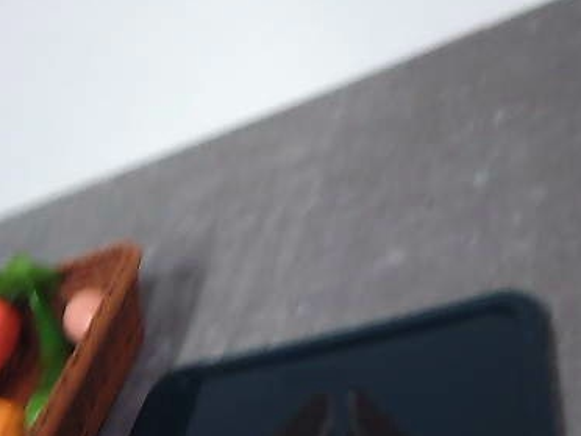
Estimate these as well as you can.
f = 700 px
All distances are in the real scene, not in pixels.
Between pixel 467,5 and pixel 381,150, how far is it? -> around 20.0 centimeters
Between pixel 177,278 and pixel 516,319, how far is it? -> around 32.8 centimeters
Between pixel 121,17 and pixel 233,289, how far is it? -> around 38.8 centimeters
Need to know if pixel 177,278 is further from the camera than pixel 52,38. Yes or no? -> no
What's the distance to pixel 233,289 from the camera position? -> around 55.5 centimeters
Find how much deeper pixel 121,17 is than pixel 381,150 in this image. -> around 17.6 centimeters
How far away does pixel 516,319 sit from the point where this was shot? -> around 37.5 centimeters
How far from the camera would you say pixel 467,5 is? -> around 70.2 centimeters
